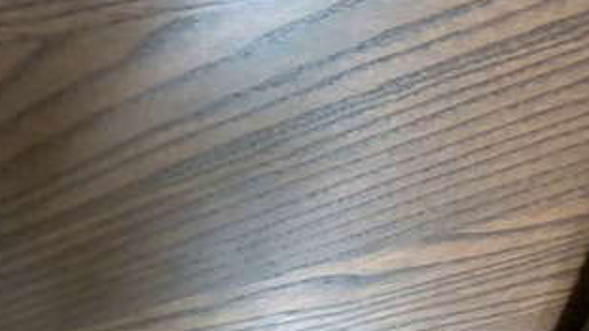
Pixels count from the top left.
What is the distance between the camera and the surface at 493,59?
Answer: 11 inches
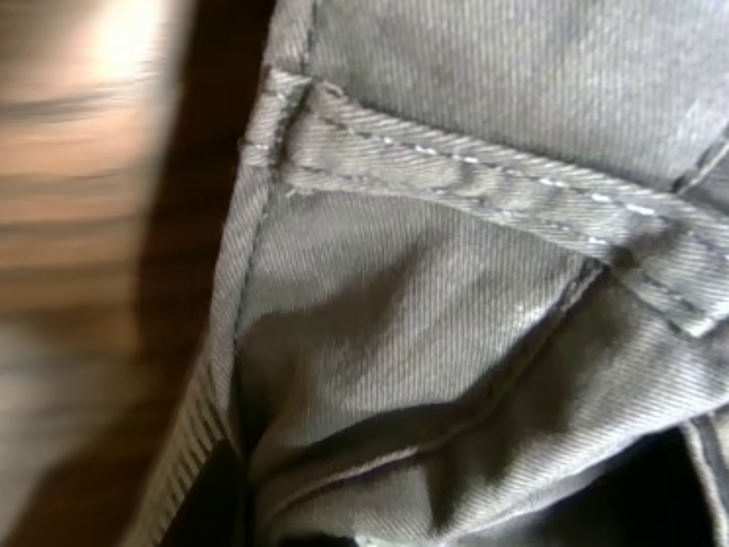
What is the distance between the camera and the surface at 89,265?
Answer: 3 inches
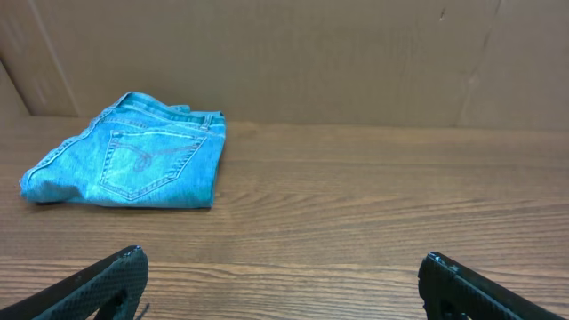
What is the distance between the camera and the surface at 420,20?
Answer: 20 inches
